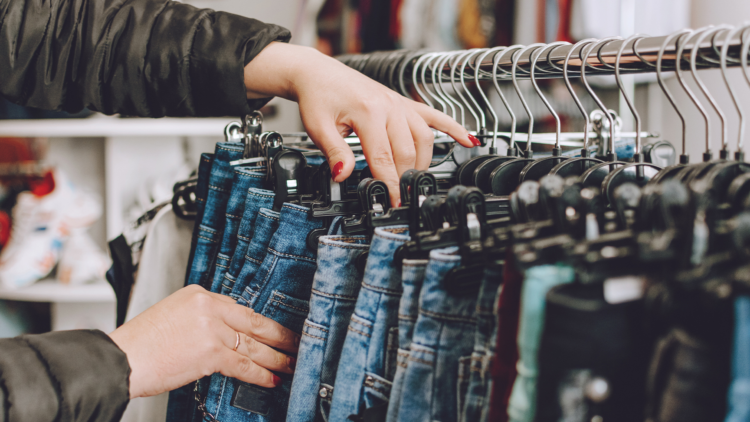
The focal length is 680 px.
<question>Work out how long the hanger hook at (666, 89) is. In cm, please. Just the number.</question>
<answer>8.5</answer>
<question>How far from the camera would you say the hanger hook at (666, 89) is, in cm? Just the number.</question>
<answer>48.9</answer>
